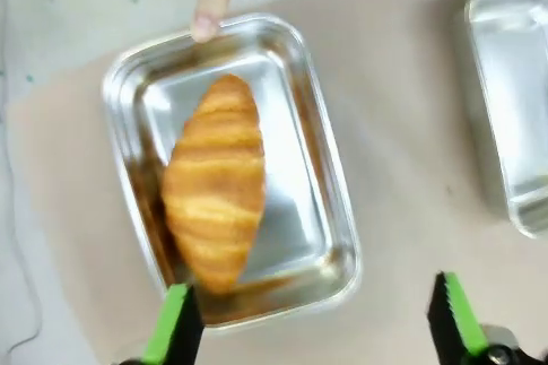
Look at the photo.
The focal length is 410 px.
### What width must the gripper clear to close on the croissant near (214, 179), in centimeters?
Somewhere near 6.7 cm.

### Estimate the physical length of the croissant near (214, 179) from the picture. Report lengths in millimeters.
About 148 mm.

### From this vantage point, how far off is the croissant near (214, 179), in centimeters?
Roughly 24.6 cm from the viewpoint.

